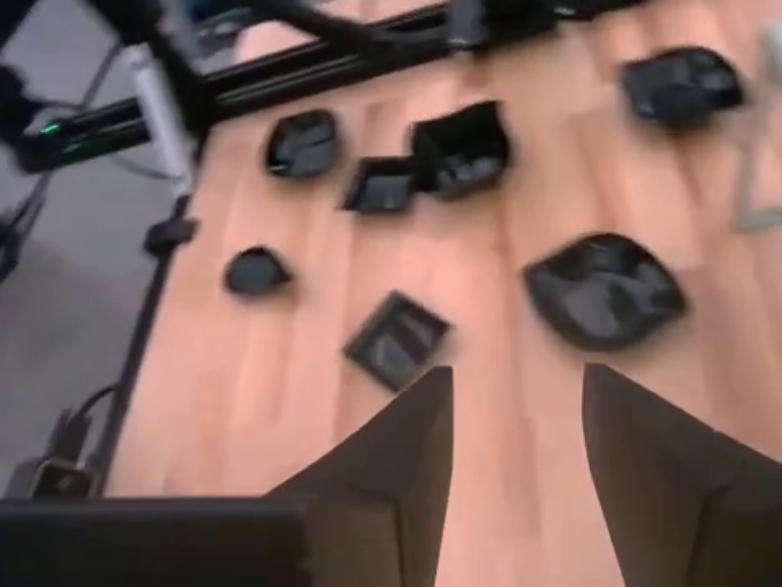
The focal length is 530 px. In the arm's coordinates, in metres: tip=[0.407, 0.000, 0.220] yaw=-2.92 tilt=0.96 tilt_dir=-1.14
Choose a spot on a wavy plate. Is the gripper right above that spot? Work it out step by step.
Wavy plate: pixel (601, 292)
Spot straight below the gripper: (603, 545)
Gap right in the image: about 0.019 m
Gap up in the image: about 0.146 m
Image right, in the arm's axes = (cos(yaw), sin(yaw)) = (cos(-2.92), sin(-2.92)) = (-0.976, -0.220)
Image up, in the arm's axes = (-sin(yaw), cos(yaw)) = (0.220, -0.976)
Move = gap right * image right + gap up * image up = 0.019 * (-0.976, -0.220) + 0.146 * (0.220, -0.976) = (0.014, -0.147) m
Goal = tip + move = (0.407, 0.000) + (0.014, -0.147) = (0.421, -0.147) m
Distance to move = sqrt(0.014^2 + (-0.147)^2) = 0.148 m
Lined up (within 0.02 m)? 0.148 >= 0.02, so no
